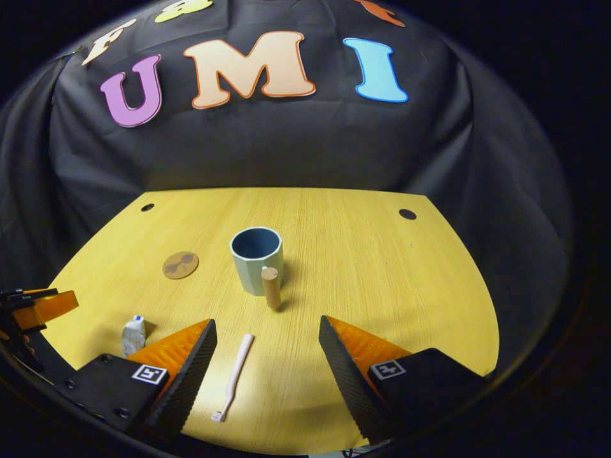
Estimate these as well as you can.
**What depth does the camera see the slim white plastic toothbrush near (x=234, y=376) at? Answer in a sentence.**
Seen from the camera, the slim white plastic toothbrush near (x=234, y=376) lies at a depth of 0.192 m.

**Tell me how far into the scene the yellow wooden worktop near (x=368, y=280) sits, measured from the camera. Answer in a sentence.**
Relative to the camera, the yellow wooden worktop near (x=368, y=280) sits at a depth of 0.354 m.

**Next: the spot at pixel (x=311, y=175) or the spot at pixel (x=376, y=325), which is closer to the camera? Answer in a sentence.**
Of the spot at pixel (x=311, y=175) and the spot at pixel (x=376, y=325), the camera is closer to the spot at pixel (x=376, y=325).

**Tell me: the spot at pixel (x=255, y=268) or the spot at pixel (x=146, y=102), which is nearer the camera? Answer in a sentence.**
Between the spot at pixel (x=255, y=268) and the spot at pixel (x=146, y=102), the one more in the foreground is the spot at pixel (x=255, y=268).

